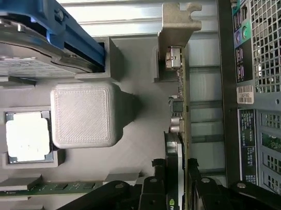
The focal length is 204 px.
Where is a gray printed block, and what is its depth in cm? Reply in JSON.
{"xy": [85, 115], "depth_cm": 8.6}
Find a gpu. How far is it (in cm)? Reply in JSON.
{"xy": [175, 152], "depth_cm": 13.8}
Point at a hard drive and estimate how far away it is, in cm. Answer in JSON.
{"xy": [31, 65], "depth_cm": 14.0}
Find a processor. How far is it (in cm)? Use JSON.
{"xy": [28, 135], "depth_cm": 20.6}
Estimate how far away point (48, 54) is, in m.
0.11
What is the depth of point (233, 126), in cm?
21.8
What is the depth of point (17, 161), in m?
0.21
